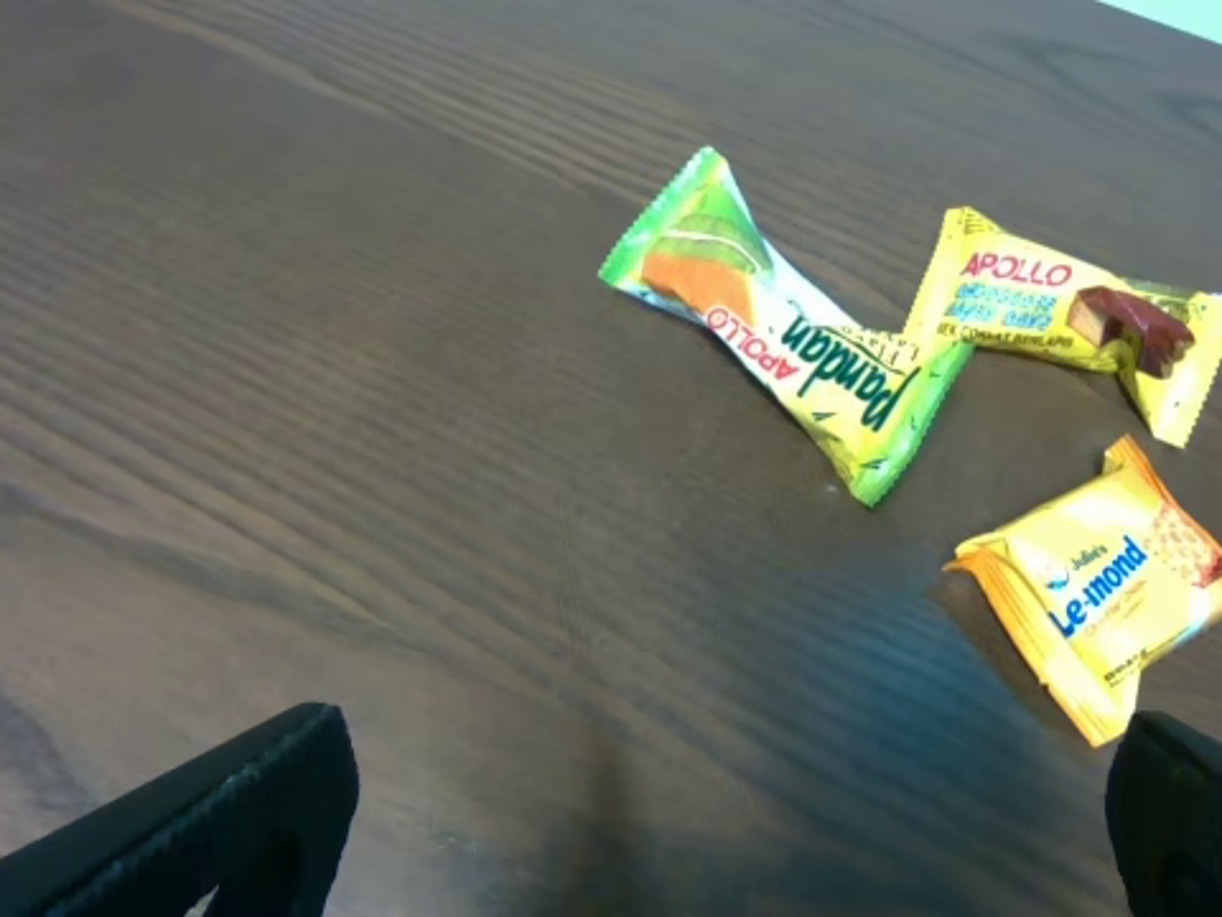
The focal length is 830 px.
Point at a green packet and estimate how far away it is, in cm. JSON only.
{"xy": [859, 380], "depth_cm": 24.0}
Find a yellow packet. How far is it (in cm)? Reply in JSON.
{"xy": [1108, 576], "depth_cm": 21.9}
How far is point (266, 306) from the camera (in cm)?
26.0
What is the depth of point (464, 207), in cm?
30.2
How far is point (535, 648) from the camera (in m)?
0.209
